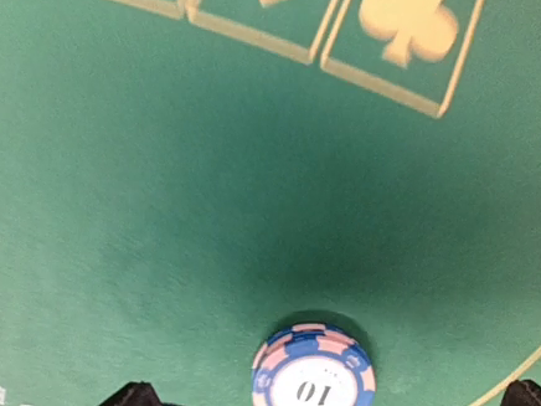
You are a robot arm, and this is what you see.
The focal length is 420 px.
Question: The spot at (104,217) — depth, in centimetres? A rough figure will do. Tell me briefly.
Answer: From where the picture was taken, the spot at (104,217) is about 13 centimetres away.

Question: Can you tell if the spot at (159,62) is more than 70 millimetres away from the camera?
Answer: yes

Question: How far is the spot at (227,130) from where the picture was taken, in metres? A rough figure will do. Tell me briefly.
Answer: Along the camera's viewing axis, the spot at (227,130) is 0.13 metres out.

